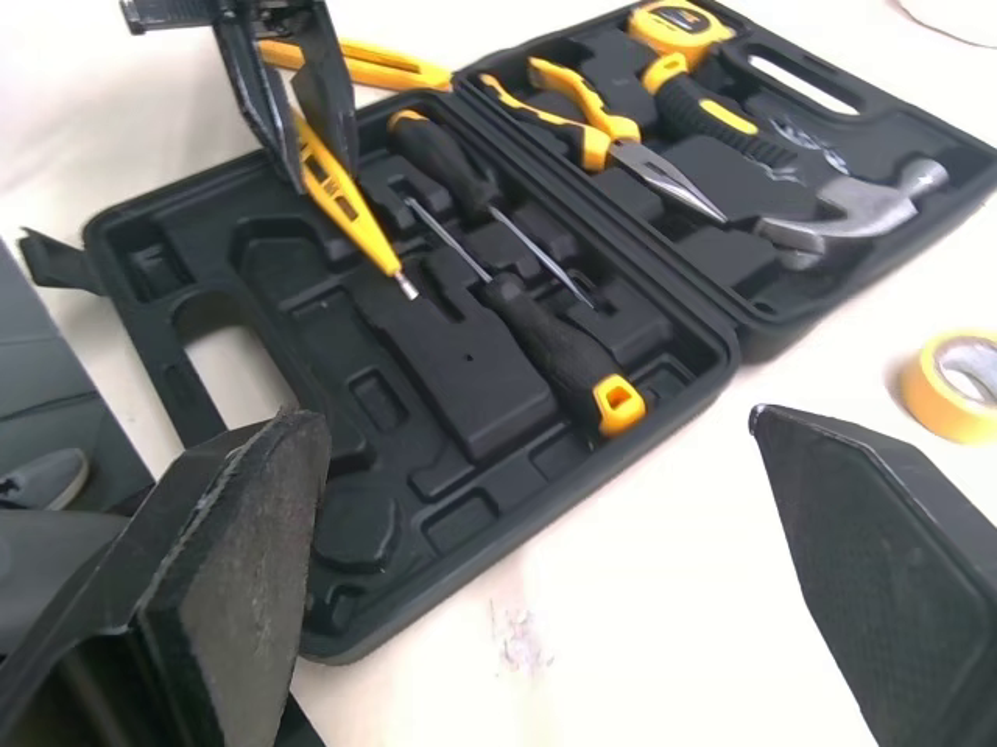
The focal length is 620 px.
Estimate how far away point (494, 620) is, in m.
0.209
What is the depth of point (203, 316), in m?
0.260
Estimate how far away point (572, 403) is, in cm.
23.4
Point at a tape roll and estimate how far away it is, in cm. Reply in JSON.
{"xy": [951, 382], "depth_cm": 25.3}
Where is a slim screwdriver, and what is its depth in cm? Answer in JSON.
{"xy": [421, 139], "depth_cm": 31.1}
